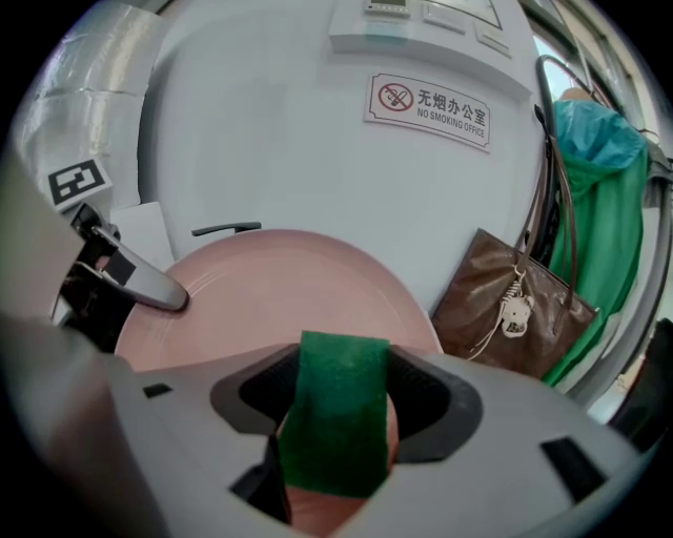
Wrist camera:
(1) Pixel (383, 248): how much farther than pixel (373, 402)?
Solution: 236 mm more distance.
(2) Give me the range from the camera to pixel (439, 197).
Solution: Close to 259 mm.
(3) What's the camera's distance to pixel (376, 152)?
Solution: Its depth is about 246 mm.
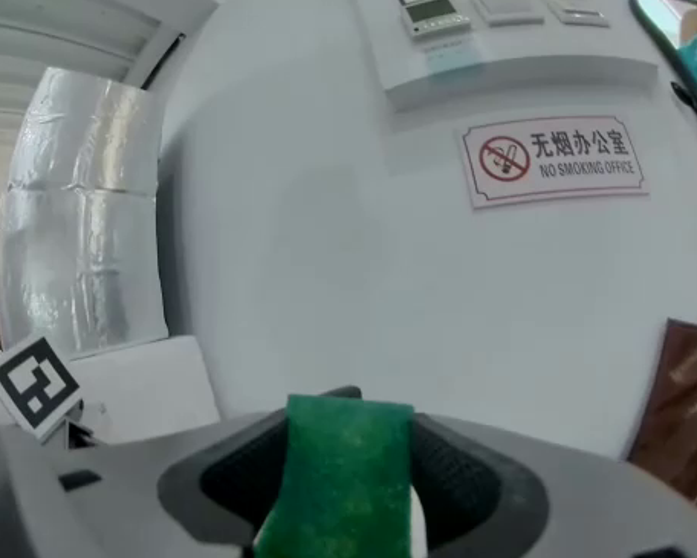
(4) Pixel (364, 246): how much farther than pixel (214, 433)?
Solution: 270 mm more distance.
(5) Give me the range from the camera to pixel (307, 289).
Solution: Close to 370 mm.
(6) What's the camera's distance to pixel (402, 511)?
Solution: Its depth is about 69 mm.
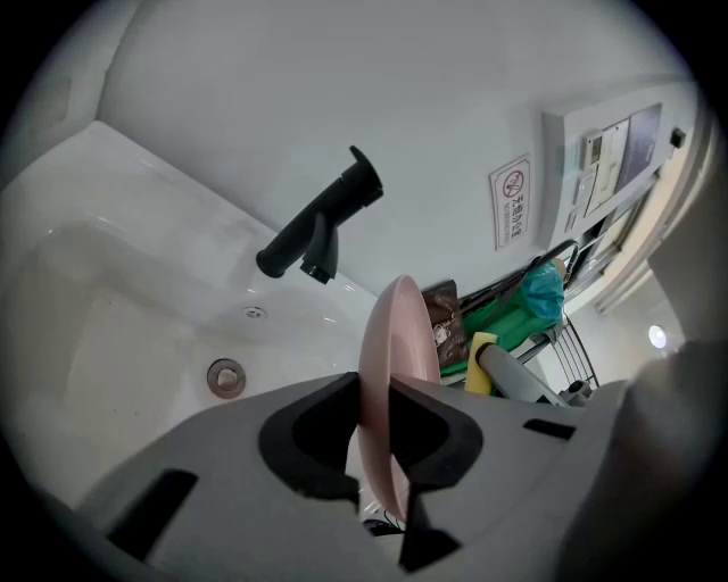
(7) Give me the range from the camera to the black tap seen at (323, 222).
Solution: Close to 155 mm.
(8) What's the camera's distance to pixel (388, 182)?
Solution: Its depth is about 249 mm.
